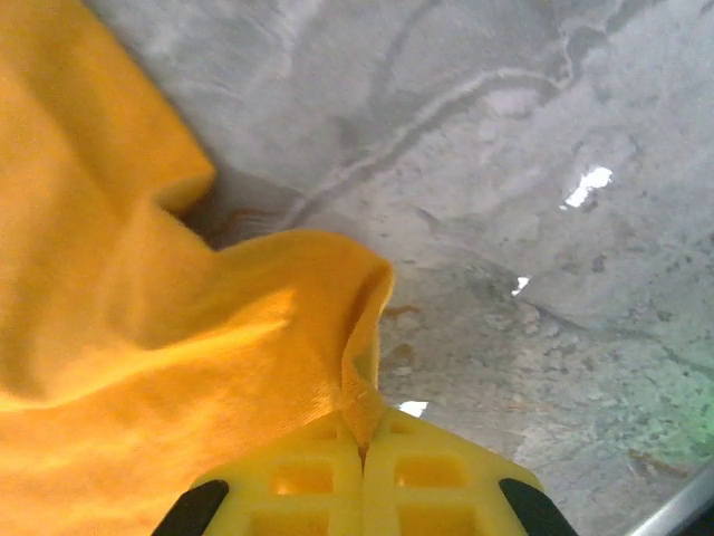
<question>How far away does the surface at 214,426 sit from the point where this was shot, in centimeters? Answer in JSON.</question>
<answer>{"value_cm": 10.4}</answer>
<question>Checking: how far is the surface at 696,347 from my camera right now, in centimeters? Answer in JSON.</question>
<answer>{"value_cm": 9.4}</answer>
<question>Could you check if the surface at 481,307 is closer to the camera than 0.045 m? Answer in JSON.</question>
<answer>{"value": false}</answer>
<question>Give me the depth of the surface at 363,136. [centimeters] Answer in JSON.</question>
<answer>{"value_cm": 8.9}</answer>
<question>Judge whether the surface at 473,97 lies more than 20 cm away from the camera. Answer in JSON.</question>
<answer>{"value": false}</answer>
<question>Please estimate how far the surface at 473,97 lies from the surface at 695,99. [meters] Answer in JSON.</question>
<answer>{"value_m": 0.041}</answer>
